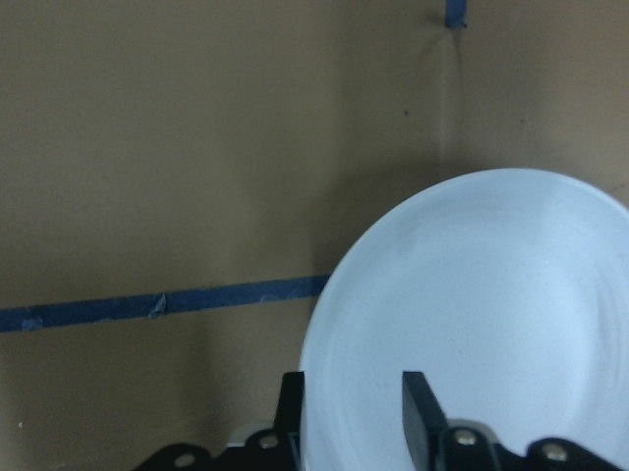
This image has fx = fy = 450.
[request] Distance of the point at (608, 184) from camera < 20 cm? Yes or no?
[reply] no
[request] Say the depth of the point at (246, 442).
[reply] approx. 12.0 cm
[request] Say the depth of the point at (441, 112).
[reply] approx. 22.1 cm
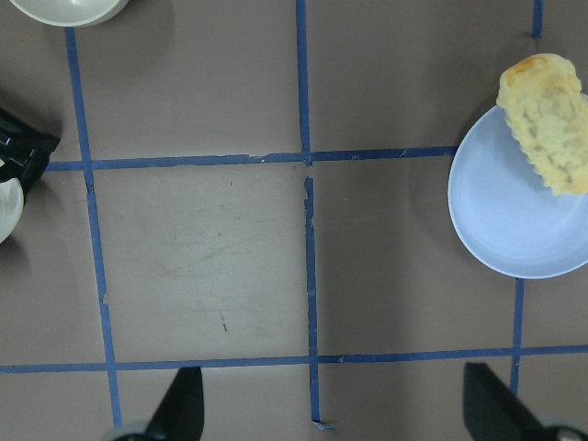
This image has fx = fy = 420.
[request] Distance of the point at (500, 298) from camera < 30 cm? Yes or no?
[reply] no
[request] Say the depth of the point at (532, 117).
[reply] approx. 40.3 cm
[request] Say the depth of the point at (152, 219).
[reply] approx. 48.1 cm
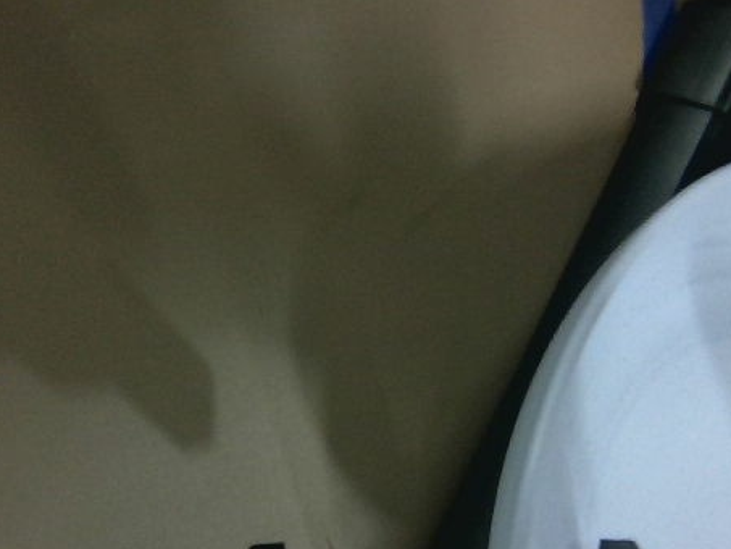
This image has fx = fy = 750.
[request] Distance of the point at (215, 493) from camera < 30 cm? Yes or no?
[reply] yes
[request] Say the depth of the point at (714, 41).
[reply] approx. 21.3 cm
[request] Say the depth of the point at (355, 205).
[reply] approx. 18.8 cm
